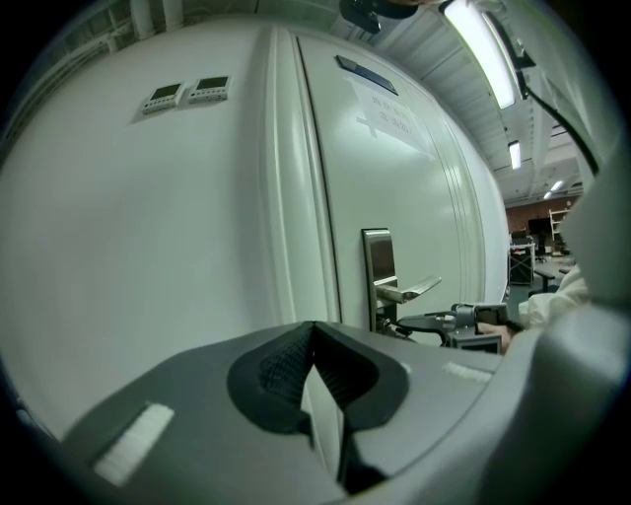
Question: How far into the scene is pixel <320, 256>, counting from the camera?
Answer: 23.4 cm

Question: From where the camera is, is pixel <394, 328> the more distant one compared to pixel <195, 141>? Answer yes or no.
Answer: yes

Question: Give the depth of pixel <340, 168> relative to the camera.
Answer: 25.4 cm

